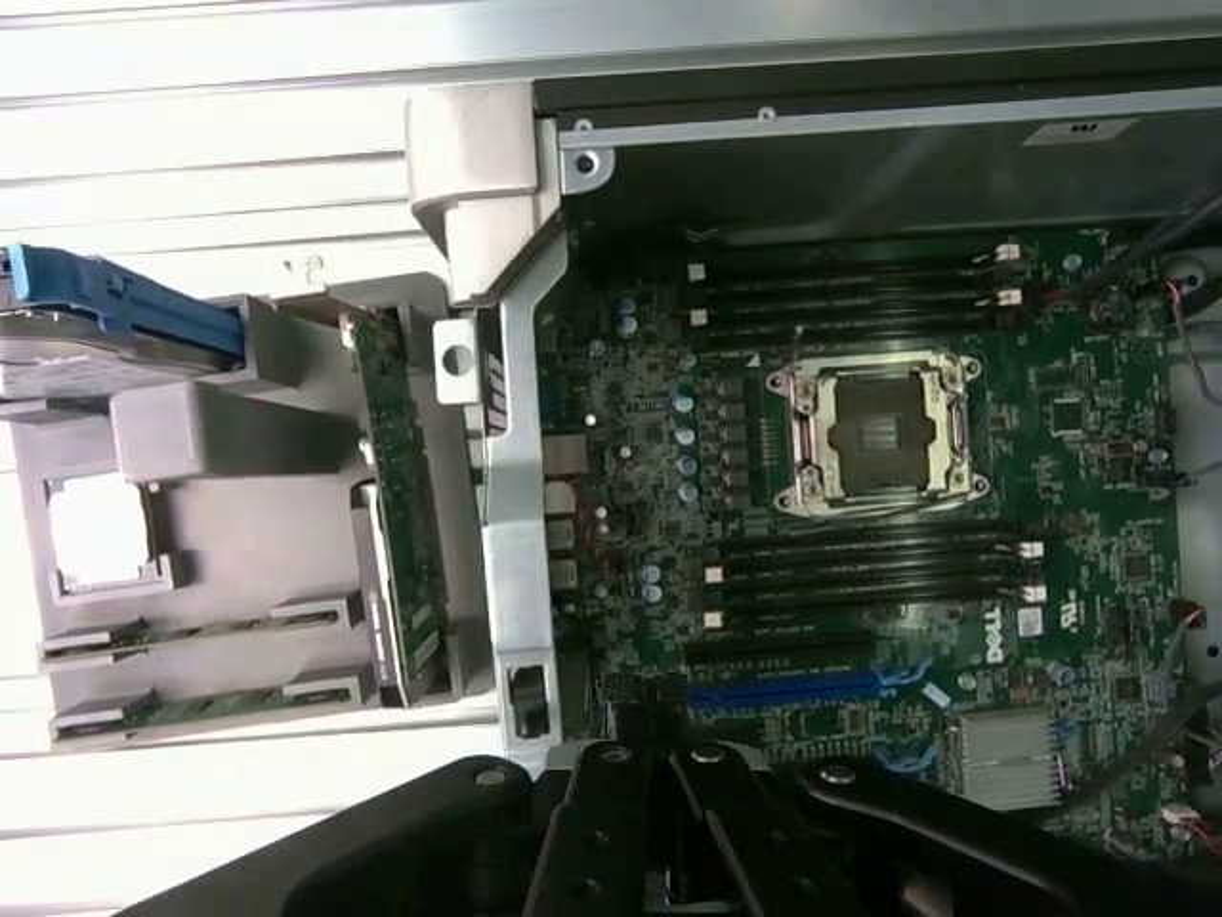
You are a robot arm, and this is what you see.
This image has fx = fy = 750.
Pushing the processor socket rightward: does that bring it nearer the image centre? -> no
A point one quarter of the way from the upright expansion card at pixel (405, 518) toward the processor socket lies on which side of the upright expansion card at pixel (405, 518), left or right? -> right
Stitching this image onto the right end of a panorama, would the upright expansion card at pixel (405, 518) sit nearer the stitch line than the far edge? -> yes
